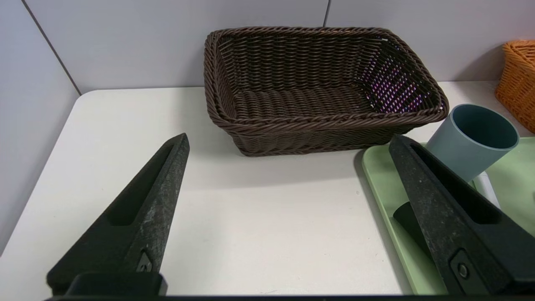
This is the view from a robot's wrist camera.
> Express the location of the blue-grey cup relative to the camera as a 3D vector in inches, with the axes being x right, y down, z forward.
[10.4, -1.1, 12.8]
